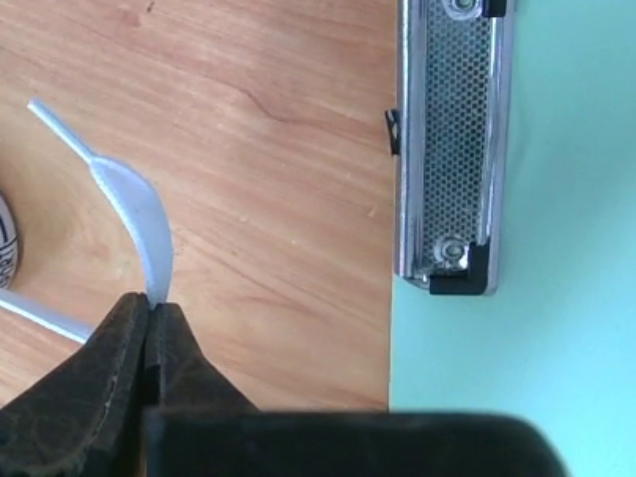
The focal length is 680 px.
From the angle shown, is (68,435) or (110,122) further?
(110,122)

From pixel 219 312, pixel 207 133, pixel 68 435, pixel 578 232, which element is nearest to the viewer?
pixel 68 435

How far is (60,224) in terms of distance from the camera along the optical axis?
0.256 metres

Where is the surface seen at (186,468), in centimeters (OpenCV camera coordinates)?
(-0.6, 1.1, 3.2)

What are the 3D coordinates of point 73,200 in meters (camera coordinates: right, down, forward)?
(-0.095, -0.015, 0.251)

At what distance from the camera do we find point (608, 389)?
8.68 inches

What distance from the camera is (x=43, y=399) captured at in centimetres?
8.5

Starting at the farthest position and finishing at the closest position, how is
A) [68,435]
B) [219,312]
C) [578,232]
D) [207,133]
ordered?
1. [219,312]
2. [207,133]
3. [578,232]
4. [68,435]

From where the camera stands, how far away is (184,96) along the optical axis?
0.225 metres

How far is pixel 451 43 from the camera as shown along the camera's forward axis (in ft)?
0.636

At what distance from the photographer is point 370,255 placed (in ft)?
0.749

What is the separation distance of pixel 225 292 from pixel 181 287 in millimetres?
18

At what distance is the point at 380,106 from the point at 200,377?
0.442ft

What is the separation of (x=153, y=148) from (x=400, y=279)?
0.313ft

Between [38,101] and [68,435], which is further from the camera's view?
[38,101]

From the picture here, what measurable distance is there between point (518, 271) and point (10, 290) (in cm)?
19.9

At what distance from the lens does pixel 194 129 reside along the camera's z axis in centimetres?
22.8

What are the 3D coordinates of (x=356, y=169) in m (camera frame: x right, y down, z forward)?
(0.011, -0.022, 0.220)

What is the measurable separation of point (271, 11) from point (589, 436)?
16.2 centimetres

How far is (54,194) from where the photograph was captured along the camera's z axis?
0.828 ft

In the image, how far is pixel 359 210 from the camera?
224 millimetres

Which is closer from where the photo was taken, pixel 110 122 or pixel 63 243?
pixel 110 122
